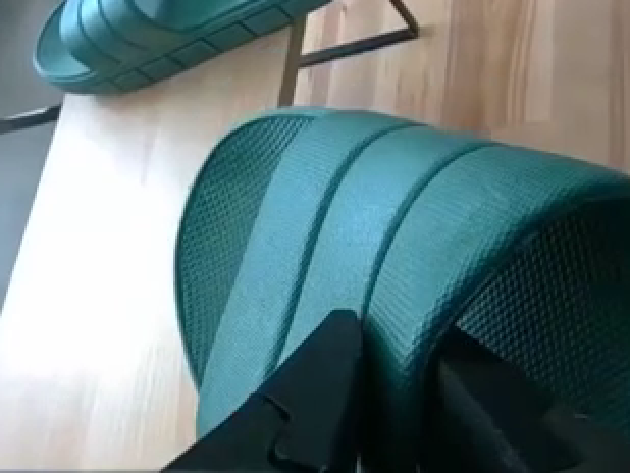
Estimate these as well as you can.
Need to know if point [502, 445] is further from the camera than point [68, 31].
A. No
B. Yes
A.
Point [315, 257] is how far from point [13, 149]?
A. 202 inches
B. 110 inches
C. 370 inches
B.
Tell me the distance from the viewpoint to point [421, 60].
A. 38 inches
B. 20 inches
B.
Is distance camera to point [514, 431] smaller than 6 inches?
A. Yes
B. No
A.
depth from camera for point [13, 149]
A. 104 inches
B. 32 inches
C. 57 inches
A.
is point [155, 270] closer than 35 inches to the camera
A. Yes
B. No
A.
